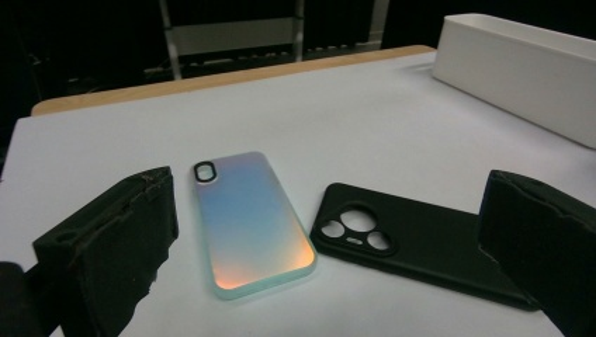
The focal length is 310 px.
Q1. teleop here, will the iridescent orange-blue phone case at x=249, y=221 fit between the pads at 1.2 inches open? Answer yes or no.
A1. No.

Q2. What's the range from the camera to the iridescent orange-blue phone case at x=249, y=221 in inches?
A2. About 9.4 inches.

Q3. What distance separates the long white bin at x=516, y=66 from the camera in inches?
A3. About 15.7 inches.

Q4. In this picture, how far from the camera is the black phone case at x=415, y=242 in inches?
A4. About 8.9 inches.

